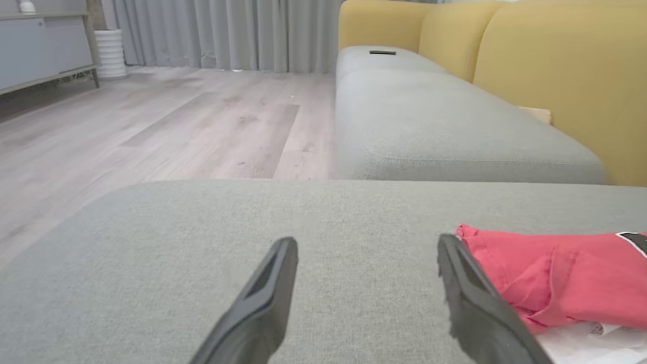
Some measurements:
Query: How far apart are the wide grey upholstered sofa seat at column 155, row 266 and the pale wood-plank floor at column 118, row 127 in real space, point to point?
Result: approx. 1.89 m
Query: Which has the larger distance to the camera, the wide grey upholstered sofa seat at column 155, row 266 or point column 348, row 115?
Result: point column 348, row 115
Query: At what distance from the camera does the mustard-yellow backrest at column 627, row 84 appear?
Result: approx. 0.71 m
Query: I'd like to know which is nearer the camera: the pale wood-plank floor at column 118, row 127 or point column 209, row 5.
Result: the pale wood-plank floor at column 118, row 127
